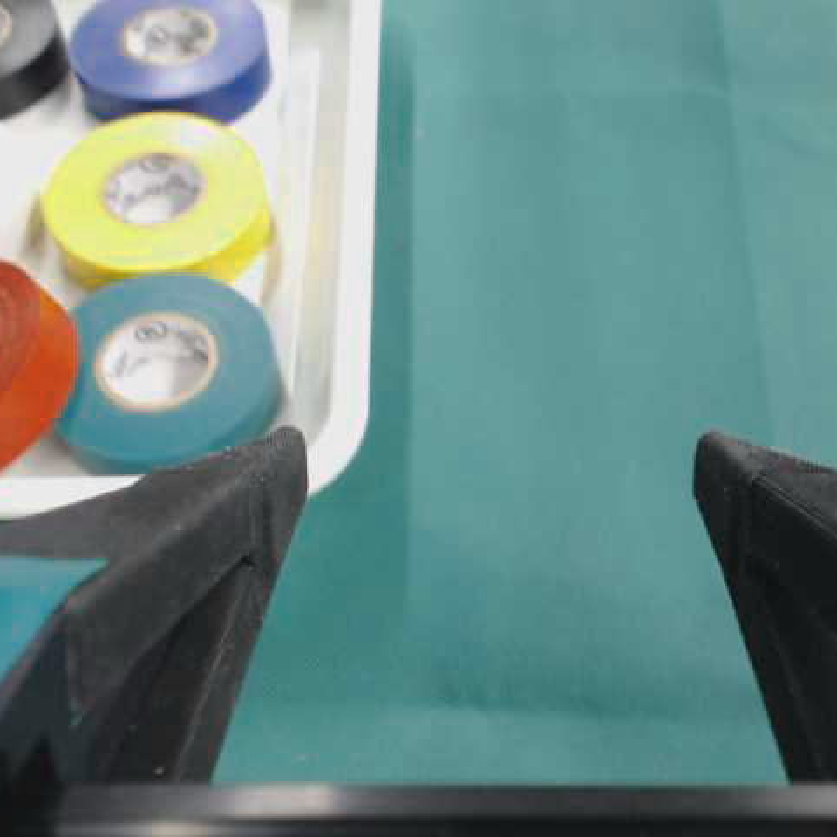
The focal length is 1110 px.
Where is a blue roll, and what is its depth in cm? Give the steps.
Location: (178, 384)
Edges: (74, 391), (271, 342)
Apparent size = √((271 − 74)² + (391 − 342)²) = 203 px
Actual size ≈ 6.1 cm
Distance = focal length × actual size ÷ apparent size = 1110 × 6.1 ÷ 203 = 33.4 cm
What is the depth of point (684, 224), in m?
0.407
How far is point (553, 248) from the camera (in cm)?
39.9
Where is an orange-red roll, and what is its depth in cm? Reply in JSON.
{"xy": [4, 375], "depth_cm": 31.4}
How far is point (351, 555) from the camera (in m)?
0.328
